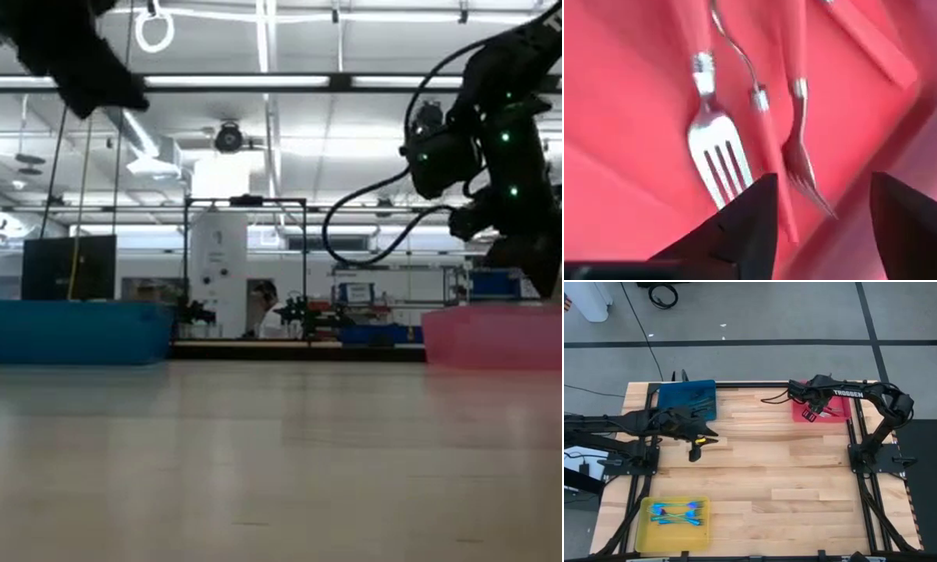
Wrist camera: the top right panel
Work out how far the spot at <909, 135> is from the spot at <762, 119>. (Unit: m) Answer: ~0.121 m
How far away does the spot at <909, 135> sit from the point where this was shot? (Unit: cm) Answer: ~24.2 cm
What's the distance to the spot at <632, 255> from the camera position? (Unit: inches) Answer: ~7.5 in
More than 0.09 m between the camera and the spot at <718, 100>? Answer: yes
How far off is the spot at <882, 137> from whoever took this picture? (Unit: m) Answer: ~0.243 m
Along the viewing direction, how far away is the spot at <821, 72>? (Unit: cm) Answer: ~20.1 cm
